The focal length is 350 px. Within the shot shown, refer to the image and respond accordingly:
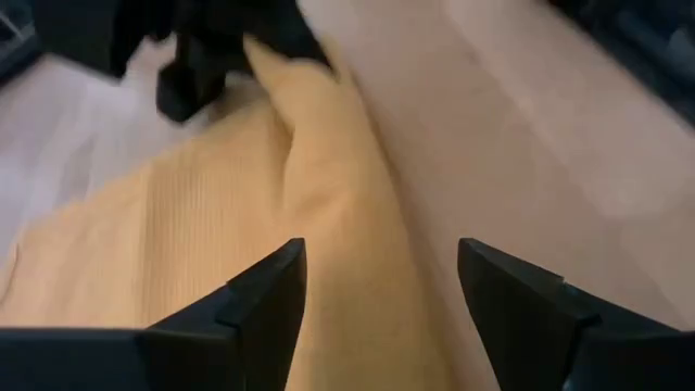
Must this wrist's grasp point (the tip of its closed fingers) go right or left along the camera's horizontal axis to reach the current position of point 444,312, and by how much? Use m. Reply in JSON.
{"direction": "right", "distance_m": 0.032}

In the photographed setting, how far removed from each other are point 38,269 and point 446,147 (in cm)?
34.1

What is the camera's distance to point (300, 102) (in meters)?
0.21

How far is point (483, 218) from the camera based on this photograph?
0.552ft

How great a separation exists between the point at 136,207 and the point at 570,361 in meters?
0.29

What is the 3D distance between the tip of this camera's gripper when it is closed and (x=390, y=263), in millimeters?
48

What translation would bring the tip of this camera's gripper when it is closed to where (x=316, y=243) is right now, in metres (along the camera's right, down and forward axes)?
(-0.026, 0.001, 0.055)

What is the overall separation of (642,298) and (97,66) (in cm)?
25.8

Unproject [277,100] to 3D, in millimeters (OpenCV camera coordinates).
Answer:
(-46, -63, 223)

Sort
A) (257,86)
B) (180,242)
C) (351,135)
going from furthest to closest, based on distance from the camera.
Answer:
(257,86) > (180,242) > (351,135)

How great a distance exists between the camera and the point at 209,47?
0.21 metres

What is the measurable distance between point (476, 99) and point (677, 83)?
3.45 inches

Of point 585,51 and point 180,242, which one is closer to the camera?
point 585,51

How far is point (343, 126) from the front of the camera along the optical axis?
196 millimetres

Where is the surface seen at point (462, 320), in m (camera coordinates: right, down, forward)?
(0.048, 0.052, 0.152)

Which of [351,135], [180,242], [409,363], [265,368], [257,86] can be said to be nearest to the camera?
[265,368]

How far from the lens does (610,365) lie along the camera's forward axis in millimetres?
52

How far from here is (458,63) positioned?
0.22 meters

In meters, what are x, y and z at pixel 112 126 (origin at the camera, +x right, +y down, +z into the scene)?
(-0.243, -0.075, 0.356)

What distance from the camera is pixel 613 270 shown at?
0.14m

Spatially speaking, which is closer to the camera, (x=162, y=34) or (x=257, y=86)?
(x=162, y=34)

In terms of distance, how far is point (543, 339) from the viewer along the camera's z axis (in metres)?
0.07

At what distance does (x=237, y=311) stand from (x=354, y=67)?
0.22 metres

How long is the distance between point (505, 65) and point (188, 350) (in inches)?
8.50

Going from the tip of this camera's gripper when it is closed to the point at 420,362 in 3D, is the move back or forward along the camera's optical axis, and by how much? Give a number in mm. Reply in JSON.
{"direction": "forward", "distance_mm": 31}

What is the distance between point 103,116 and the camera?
1.230ft

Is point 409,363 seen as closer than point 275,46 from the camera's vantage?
Yes
